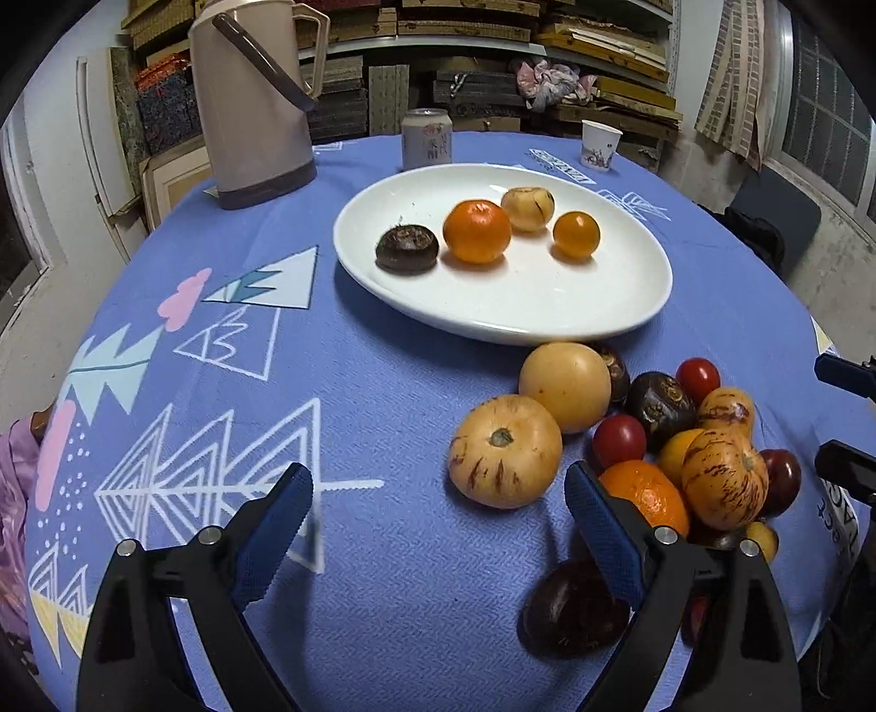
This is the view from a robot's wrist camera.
If this photo were rotated a quarter turn clockwise, which part would the paper cup end up in, bottom or top?
bottom
Which would a tape measure from the camera show a smaller reading for, the paper cup or the smaller orange fruit near (476,226)?
the smaller orange fruit
If the smaller orange fruit near (476,226) and the paper cup were towed in a line straight toward the camera, would the smaller orange fruit near (476,226) be in front?
yes
If the wrist turned the camera toward the paper cup, would it be turning right or left?
right
